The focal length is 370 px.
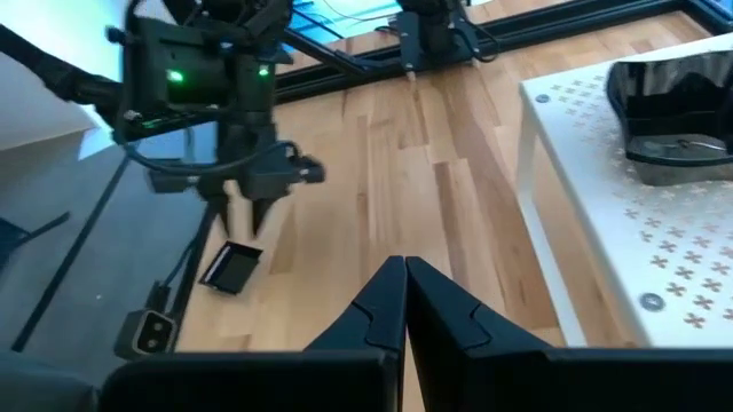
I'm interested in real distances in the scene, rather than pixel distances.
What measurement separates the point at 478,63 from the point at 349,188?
12.07 inches

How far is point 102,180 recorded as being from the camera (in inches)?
91.43

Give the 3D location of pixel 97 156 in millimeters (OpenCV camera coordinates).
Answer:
(-1893, -344, 2516)

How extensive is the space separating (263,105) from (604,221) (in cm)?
30.4

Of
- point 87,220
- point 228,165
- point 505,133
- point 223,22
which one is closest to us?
point 223,22

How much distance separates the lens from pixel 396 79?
2.082ft

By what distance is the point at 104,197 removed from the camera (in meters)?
2.196

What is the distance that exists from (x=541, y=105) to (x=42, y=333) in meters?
2.221

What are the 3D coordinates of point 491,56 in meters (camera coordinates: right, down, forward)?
(0.192, -0.245, 0.603)

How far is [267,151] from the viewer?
36.5 cm

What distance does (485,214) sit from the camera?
1.389ft

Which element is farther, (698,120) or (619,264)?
(698,120)

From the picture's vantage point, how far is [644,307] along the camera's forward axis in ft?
0.601

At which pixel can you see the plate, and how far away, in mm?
(233,269), 459 mm

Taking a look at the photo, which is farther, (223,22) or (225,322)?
(225,322)

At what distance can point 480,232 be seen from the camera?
0.410 m

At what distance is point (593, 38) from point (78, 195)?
2.777 m

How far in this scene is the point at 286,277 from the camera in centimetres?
43.8
